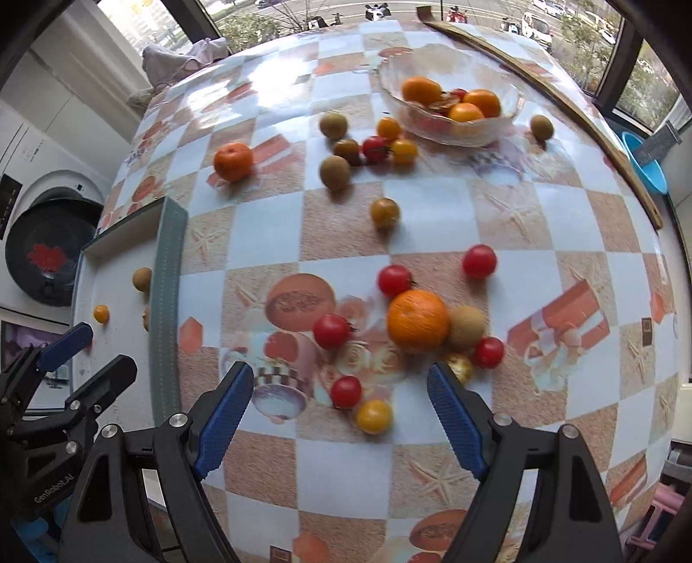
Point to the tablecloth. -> <432, 224>
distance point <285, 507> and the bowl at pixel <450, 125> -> 307 millimetres
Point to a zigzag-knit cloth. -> There isn't a zigzag-knit cloth in this view.
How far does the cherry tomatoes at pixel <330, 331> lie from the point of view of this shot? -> 158 millimetres
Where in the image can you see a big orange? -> <417, 320>
